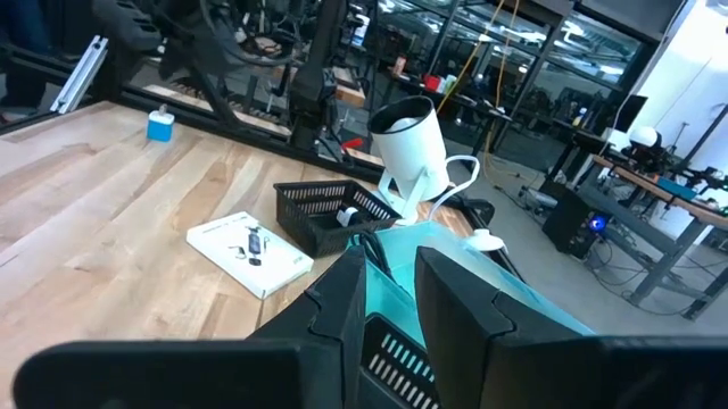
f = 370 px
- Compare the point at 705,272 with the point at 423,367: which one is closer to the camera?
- the point at 423,367
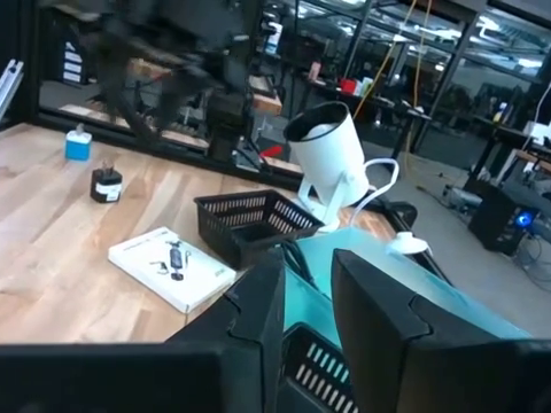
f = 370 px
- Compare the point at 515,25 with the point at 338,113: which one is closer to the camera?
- the point at 338,113
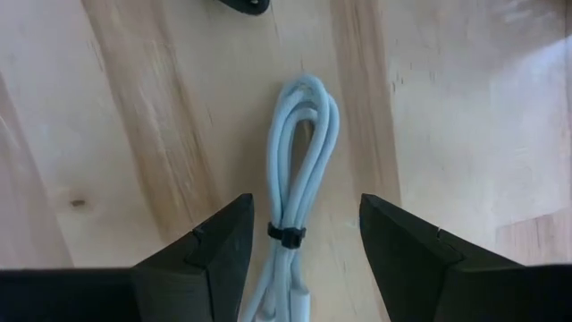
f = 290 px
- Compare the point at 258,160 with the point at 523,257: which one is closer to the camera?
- the point at 258,160
